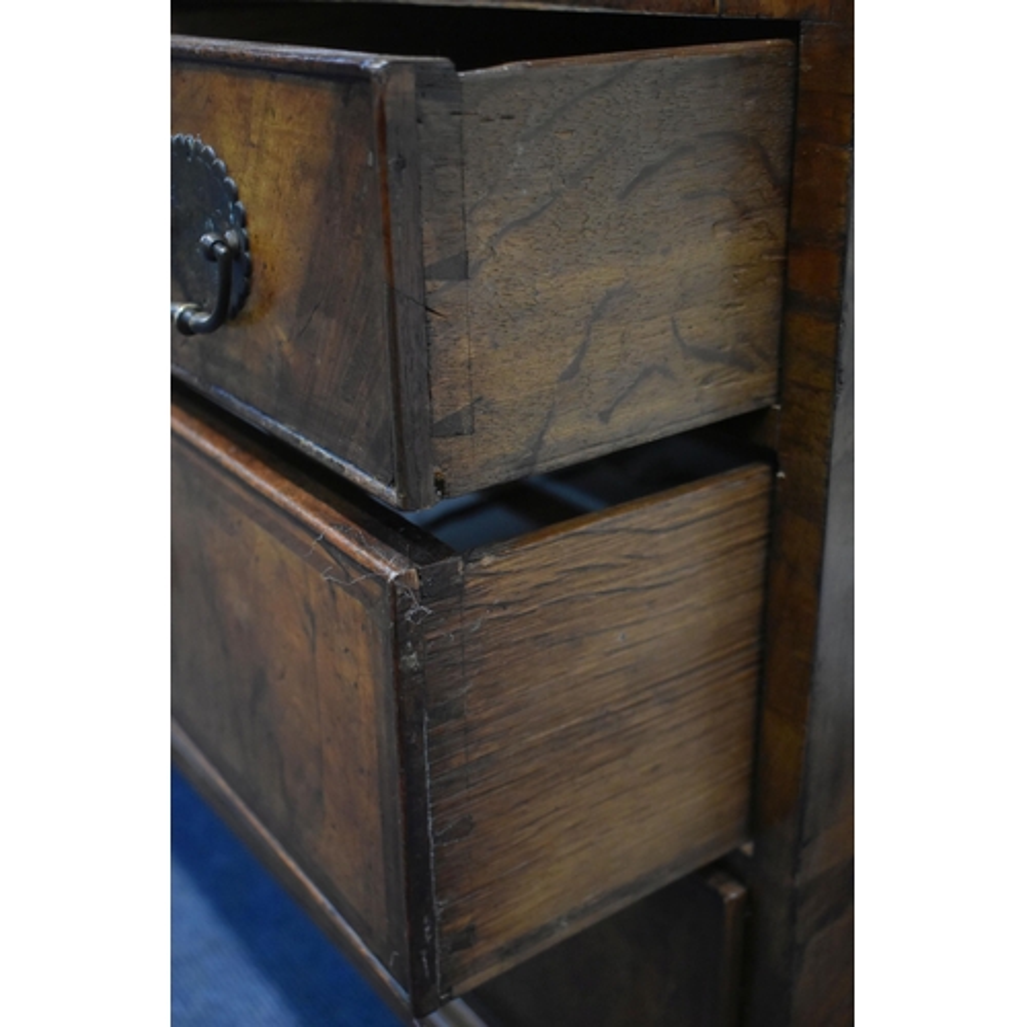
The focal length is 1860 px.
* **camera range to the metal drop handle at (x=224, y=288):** 72.1 cm
